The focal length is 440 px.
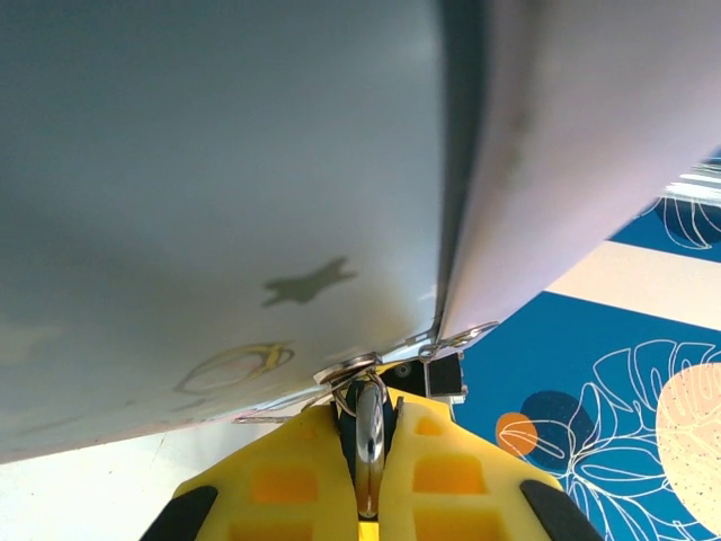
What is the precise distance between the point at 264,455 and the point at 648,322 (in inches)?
30.32

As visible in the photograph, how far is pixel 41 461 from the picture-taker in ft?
0.49

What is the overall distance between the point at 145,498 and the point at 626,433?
65.9 centimetres

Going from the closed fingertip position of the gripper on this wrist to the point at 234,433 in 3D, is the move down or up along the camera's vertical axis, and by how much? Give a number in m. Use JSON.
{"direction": "down", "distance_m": 0.079}

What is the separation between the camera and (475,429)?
665mm

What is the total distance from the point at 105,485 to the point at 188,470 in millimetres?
73

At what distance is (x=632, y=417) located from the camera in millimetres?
643

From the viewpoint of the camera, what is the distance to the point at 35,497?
0.15m

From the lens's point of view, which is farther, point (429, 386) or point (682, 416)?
point (682, 416)

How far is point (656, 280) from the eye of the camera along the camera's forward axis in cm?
70.6

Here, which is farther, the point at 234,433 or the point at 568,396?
the point at 568,396

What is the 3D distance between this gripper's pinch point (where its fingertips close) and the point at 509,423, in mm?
641

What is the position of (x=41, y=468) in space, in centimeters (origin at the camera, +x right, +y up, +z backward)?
(-11.0, -6.8, -15.1)

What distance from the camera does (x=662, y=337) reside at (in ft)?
2.21

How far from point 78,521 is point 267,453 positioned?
158 millimetres

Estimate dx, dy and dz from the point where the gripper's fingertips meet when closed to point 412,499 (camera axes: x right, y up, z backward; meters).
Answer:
(0.006, 0.003, 0.033)

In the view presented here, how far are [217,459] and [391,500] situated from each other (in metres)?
0.27

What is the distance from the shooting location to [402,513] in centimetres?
5.7

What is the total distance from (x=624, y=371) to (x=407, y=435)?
0.72m

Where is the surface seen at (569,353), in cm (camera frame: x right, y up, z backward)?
(32.4, -13.0, -68.5)

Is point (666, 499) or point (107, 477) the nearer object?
point (107, 477)

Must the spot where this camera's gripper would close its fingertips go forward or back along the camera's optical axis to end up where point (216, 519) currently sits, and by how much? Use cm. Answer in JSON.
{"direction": "back", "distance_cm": 3.8}

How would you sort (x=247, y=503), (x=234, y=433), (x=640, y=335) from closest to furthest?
(x=247, y=503), (x=234, y=433), (x=640, y=335)

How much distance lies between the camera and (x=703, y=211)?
730mm

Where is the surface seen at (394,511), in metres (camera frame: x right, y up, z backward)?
(0.004, -0.032, -0.058)

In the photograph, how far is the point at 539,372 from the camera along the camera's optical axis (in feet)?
2.24

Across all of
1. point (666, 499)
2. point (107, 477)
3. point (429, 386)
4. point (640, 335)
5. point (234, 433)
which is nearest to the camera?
point (107, 477)
